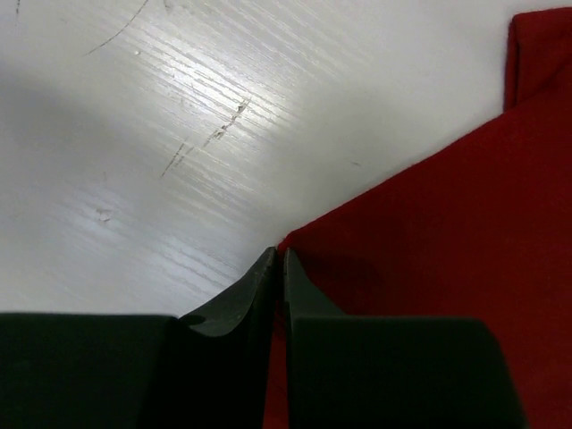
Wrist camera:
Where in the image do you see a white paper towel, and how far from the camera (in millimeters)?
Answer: The camera can't see the white paper towel from here.
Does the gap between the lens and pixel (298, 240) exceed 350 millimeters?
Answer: no
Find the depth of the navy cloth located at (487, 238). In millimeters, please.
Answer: I can't find the navy cloth in this picture.
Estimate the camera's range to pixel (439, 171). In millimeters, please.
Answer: 140 millimeters, roughly.
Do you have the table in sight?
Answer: yes
